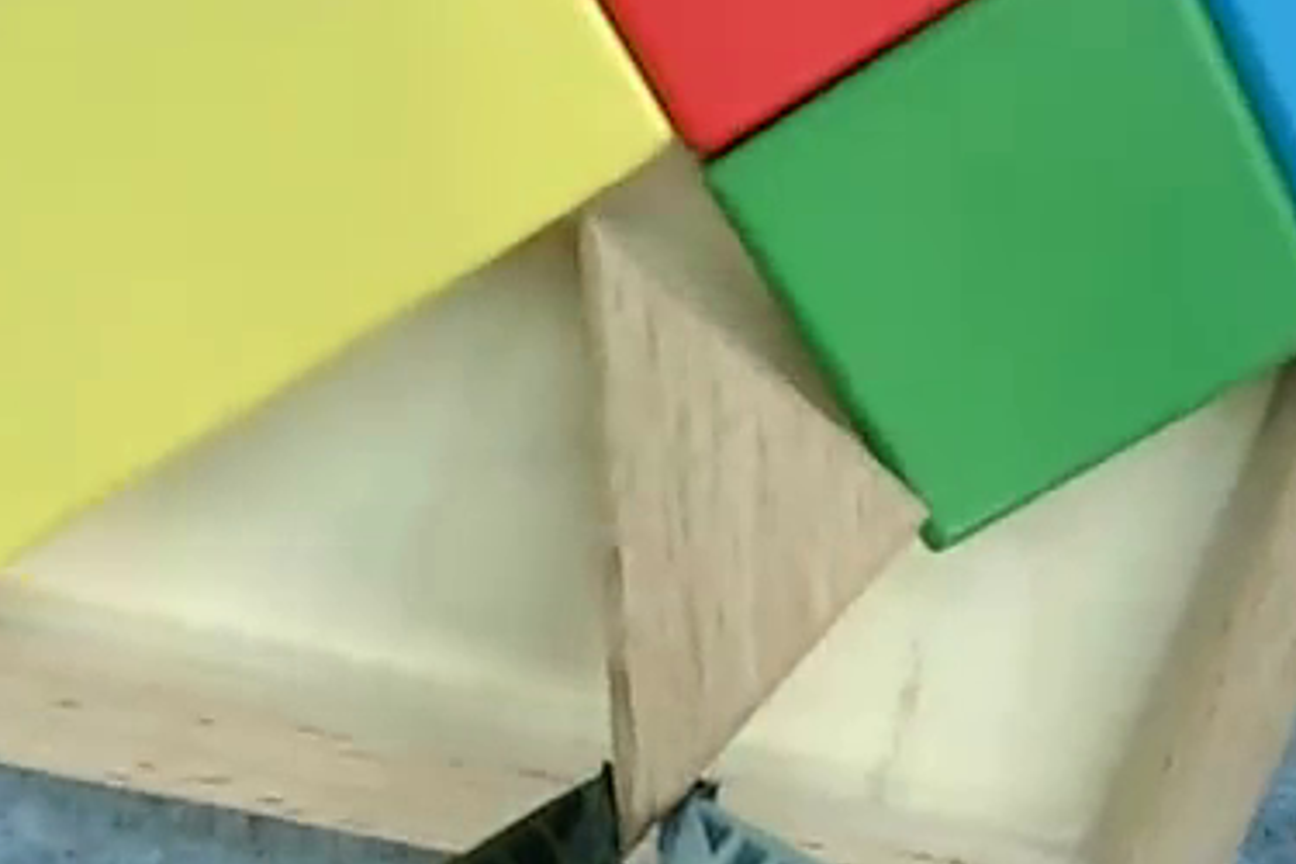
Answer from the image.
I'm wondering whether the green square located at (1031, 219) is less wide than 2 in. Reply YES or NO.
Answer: YES.
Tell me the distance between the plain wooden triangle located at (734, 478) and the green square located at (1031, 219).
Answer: About 1 in.
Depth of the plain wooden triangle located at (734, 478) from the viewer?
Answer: About 5 in.
